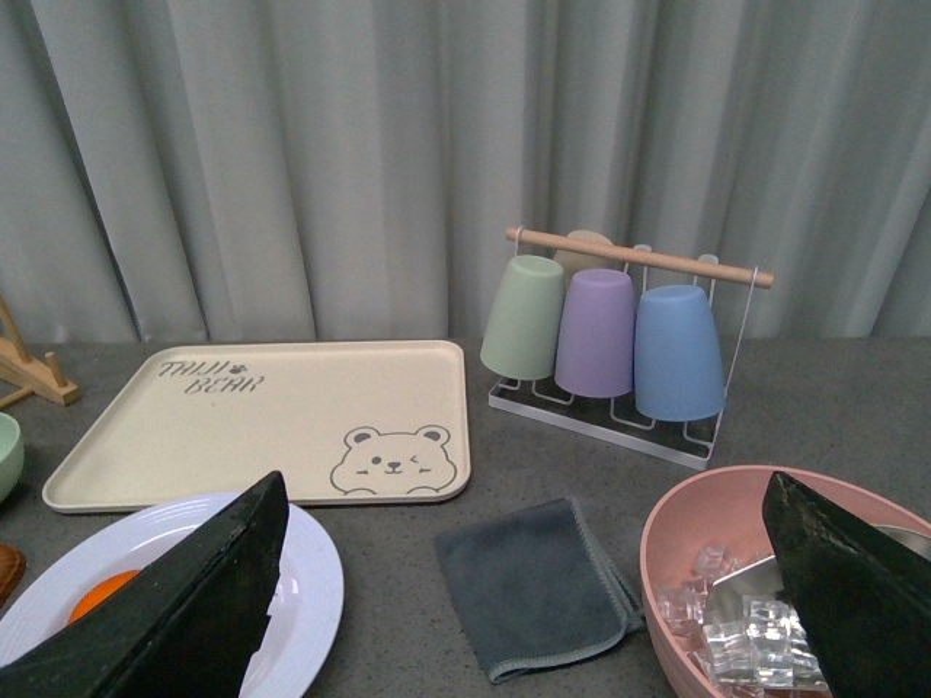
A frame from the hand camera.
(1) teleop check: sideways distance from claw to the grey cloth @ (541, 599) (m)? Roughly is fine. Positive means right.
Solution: +0.05
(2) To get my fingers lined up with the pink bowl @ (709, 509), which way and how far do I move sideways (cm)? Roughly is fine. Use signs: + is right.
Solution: +16
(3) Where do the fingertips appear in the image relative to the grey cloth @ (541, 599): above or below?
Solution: above
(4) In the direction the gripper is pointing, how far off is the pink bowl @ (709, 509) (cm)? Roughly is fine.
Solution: 22
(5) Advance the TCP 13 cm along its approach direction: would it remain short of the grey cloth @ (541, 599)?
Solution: yes
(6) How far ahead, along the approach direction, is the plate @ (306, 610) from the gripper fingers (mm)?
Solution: 173
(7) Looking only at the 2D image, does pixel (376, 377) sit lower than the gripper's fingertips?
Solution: no
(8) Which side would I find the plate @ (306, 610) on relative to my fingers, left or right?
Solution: left
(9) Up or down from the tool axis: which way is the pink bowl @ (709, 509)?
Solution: down
